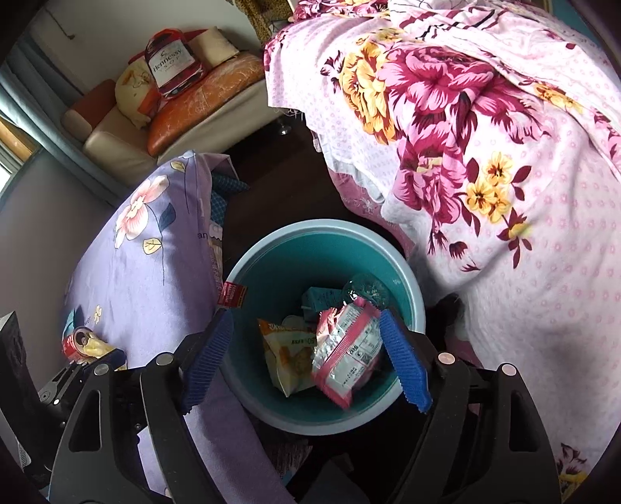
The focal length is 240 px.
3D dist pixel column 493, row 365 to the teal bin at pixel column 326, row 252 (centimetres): 27.1
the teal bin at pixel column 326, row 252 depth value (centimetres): 32.0
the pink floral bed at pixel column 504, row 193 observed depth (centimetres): 11.9
